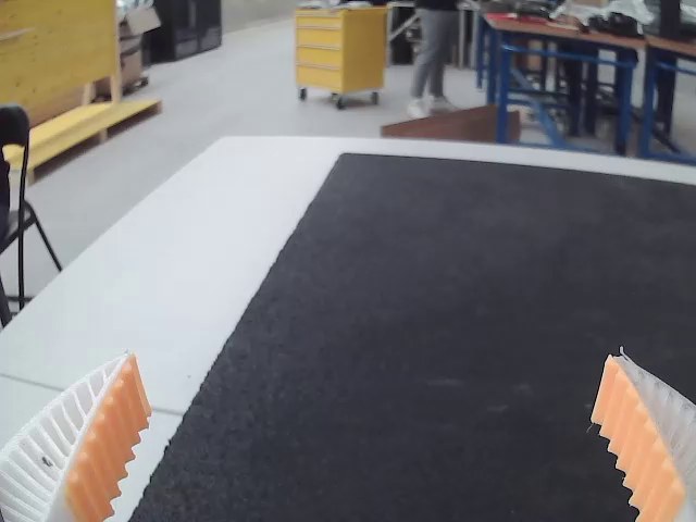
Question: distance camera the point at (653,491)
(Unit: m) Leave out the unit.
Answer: 0.092

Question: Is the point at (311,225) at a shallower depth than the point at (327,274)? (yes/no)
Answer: No.

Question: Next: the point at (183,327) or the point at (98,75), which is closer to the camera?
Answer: point at (183,327)

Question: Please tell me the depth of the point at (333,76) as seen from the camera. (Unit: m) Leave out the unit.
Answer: 4.534

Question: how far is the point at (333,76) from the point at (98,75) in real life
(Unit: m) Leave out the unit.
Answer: 2.061

